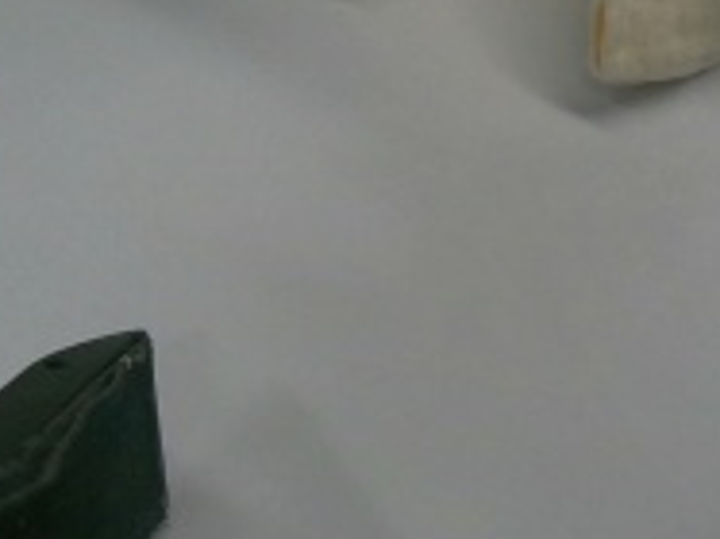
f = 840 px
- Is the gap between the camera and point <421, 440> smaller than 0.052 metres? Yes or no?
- no
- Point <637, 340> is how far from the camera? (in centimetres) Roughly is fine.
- About 11 centimetres from the camera.
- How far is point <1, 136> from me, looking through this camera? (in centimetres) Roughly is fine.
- It's 14 centimetres away.
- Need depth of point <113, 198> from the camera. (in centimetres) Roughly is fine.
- 13 centimetres, roughly.
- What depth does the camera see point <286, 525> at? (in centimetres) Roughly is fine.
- Somewhere near 10 centimetres.
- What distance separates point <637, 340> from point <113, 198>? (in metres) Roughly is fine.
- Straight line: 0.08 metres.
